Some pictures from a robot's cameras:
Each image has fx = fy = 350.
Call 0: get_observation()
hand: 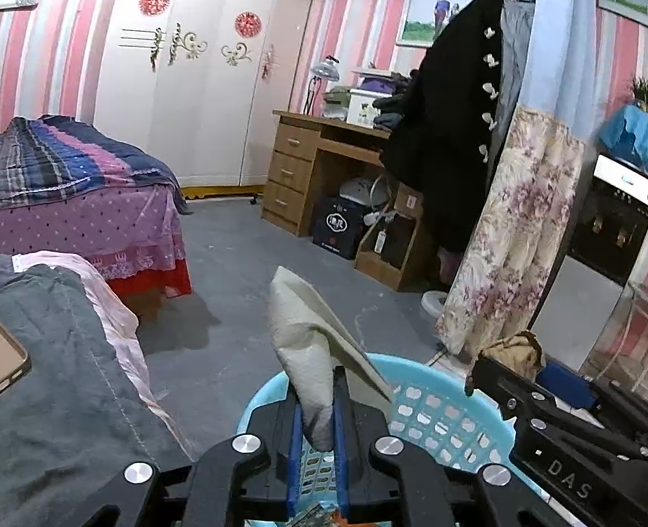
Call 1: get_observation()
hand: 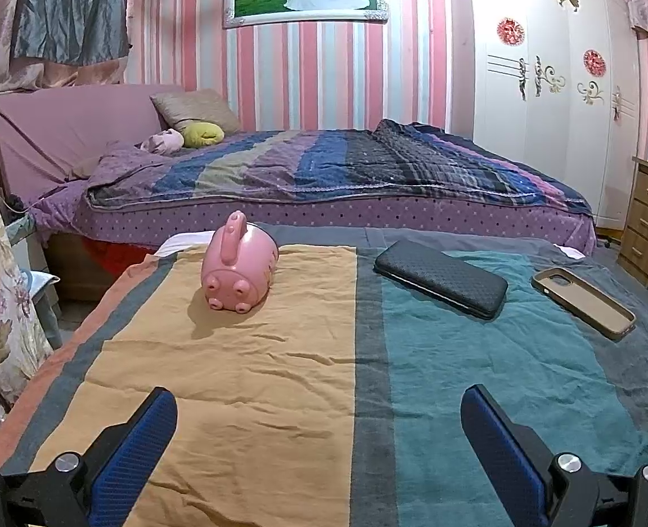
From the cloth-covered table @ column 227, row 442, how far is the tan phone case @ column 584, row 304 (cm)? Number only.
40.9

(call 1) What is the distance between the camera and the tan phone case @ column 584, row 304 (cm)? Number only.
33.4

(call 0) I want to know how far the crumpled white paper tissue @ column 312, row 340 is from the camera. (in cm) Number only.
11.1

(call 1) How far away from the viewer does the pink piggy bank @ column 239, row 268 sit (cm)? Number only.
31.8

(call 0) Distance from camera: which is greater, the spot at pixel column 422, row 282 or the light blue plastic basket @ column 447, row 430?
spot at pixel column 422, row 282

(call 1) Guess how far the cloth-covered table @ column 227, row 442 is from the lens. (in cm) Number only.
19.4

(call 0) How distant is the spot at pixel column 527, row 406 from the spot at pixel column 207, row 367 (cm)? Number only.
93.4

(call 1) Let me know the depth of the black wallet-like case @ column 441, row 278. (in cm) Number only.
37.0

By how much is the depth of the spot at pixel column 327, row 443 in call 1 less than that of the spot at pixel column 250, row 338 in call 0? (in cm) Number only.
89.6

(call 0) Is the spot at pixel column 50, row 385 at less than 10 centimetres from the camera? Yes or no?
no

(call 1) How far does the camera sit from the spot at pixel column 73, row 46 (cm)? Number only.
114.7

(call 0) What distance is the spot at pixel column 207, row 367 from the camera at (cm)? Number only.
92.1

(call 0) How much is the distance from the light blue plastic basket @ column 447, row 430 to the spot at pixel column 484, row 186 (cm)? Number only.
115.4

